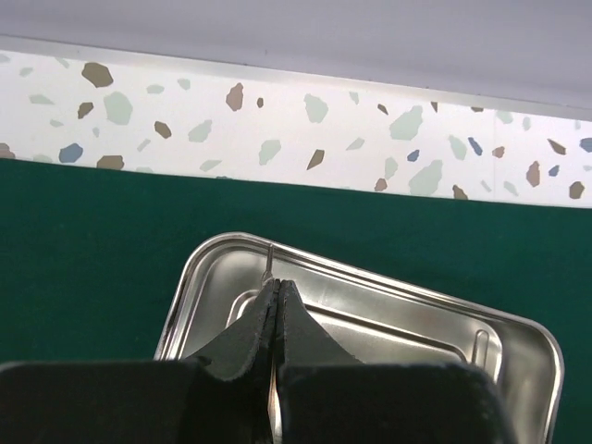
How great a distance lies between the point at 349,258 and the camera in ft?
0.837

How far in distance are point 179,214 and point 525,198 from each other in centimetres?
26.1

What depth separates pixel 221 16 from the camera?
260 millimetres

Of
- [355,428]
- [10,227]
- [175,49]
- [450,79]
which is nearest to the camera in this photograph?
[355,428]

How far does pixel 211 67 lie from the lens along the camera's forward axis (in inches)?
10.12

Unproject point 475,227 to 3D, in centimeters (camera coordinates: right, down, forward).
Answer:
(13.1, 0.2, 27.0)

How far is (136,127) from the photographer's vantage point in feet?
0.805

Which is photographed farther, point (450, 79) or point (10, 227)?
point (450, 79)

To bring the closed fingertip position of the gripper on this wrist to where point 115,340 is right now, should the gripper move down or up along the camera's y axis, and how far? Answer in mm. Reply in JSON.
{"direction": "down", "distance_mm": 50}

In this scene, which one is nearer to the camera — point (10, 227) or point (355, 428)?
point (355, 428)

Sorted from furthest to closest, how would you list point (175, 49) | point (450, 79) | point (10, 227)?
point (450, 79)
point (175, 49)
point (10, 227)

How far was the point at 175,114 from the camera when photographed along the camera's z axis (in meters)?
0.250

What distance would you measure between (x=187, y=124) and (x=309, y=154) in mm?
88

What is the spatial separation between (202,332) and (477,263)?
0.668ft

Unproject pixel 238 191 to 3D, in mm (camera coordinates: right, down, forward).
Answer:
(-44, -23, 249)

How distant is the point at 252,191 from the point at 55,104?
14.4 centimetres

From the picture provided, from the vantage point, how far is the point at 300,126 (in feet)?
0.856

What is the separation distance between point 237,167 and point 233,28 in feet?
0.341

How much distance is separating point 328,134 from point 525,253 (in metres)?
0.176

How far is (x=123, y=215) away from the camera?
0.237 m

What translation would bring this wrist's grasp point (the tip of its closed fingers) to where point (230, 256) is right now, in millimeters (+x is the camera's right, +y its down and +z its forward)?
(-40, -3, 94)

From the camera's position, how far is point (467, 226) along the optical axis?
26.9 cm

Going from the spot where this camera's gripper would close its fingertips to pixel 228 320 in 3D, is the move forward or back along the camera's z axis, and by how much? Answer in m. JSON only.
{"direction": "forward", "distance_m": 0.091}

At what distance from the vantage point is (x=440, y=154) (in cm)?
27.4

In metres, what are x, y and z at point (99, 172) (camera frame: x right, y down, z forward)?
(-0.135, -0.035, 0.238)

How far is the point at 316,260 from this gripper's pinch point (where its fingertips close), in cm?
9.2

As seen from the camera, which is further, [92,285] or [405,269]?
[405,269]
